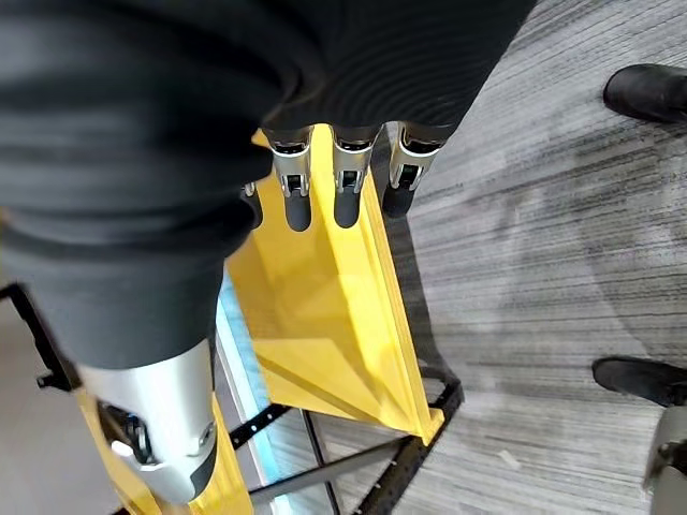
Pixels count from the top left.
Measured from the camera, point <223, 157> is 6 cm away.
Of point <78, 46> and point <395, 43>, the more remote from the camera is point <395, 43>.
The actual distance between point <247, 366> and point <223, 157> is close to 122 cm.
